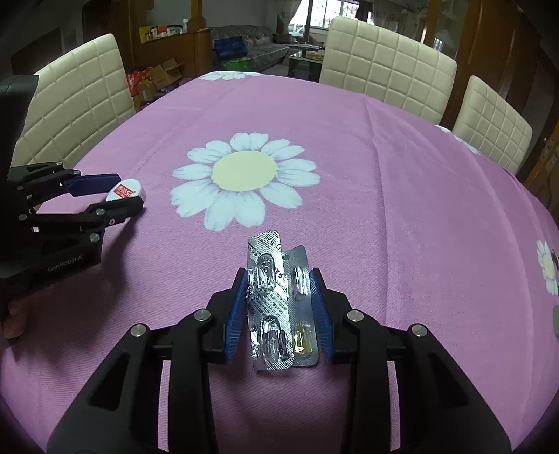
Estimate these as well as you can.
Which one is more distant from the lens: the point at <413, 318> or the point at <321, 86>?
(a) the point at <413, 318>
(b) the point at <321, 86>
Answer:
b
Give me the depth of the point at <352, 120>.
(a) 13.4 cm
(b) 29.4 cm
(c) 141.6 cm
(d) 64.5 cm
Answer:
b
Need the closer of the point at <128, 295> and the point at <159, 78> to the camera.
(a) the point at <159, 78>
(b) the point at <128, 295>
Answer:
b
